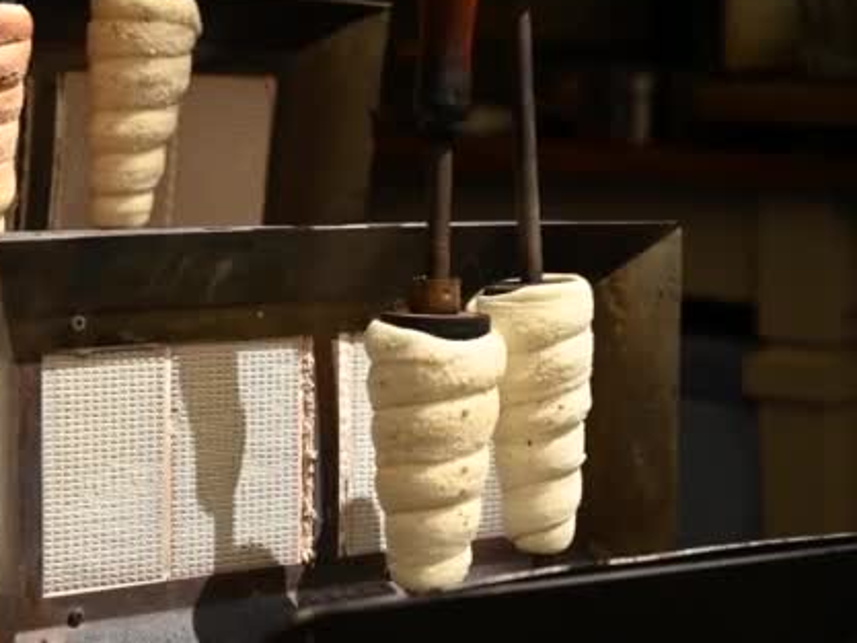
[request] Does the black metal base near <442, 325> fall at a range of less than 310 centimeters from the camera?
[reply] yes
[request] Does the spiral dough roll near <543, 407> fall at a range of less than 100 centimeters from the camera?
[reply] no
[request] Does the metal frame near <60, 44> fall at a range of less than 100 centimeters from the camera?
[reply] no
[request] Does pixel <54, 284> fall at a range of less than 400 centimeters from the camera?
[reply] yes
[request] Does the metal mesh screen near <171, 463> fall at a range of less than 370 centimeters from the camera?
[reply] yes
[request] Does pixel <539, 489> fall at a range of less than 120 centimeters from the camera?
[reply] no
